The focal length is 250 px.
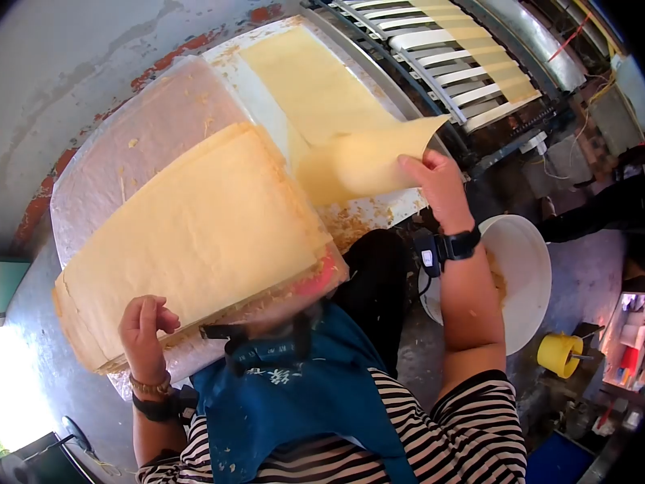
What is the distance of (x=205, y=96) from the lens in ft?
1.64

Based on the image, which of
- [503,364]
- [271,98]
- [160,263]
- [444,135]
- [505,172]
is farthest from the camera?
[505,172]

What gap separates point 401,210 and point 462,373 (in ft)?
1.50

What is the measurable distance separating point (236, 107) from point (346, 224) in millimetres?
400

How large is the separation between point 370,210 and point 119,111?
0.82m

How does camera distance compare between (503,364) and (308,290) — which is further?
(308,290)

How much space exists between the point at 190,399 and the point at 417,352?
0.94 metres

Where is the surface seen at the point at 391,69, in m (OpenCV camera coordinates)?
(0.281, -0.666, 0.767)

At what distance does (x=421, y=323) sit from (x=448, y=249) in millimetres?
769

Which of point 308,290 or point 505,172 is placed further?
point 505,172

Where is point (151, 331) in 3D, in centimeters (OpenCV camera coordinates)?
(-21.5, 11.4, 24.4)

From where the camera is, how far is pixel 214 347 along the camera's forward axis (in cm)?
46.5

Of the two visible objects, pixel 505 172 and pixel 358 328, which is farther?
pixel 505 172

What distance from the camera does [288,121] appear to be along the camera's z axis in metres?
0.64

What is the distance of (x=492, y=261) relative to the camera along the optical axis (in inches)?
34.28

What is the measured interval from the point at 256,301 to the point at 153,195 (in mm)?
293

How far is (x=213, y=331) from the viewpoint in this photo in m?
0.46

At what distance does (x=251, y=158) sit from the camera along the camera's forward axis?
0.39 metres

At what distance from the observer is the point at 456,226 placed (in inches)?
11.86

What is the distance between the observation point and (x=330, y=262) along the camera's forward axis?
1.590ft

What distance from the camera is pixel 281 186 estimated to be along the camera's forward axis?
38.7 centimetres

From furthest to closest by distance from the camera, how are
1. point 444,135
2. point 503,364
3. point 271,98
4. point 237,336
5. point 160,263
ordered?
point 271,98, point 444,135, point 237,336, point 160,263, point 503,364

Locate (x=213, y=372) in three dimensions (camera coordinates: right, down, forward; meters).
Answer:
(-0.230, 0.283, 0.442)
